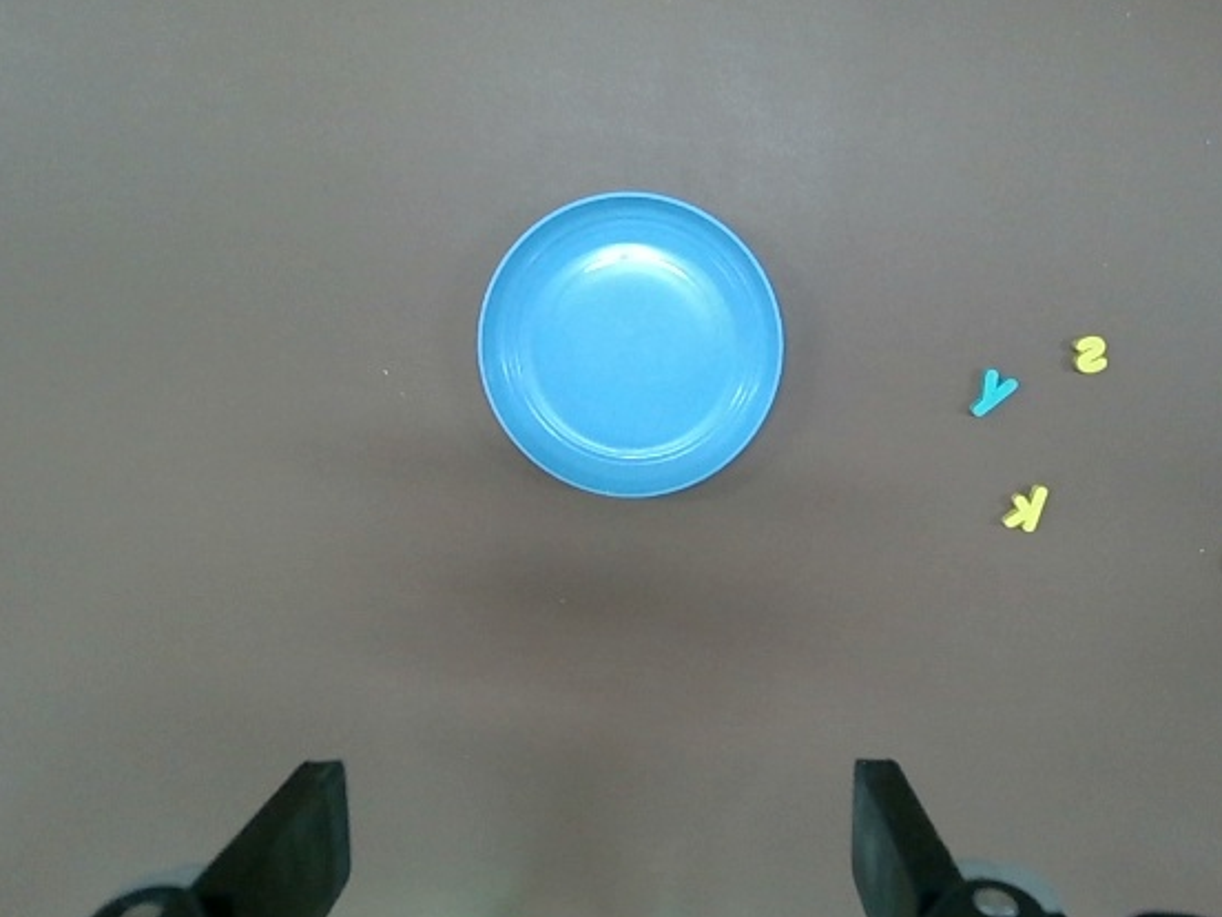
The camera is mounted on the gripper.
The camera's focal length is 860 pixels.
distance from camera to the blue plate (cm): 57
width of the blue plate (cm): 20
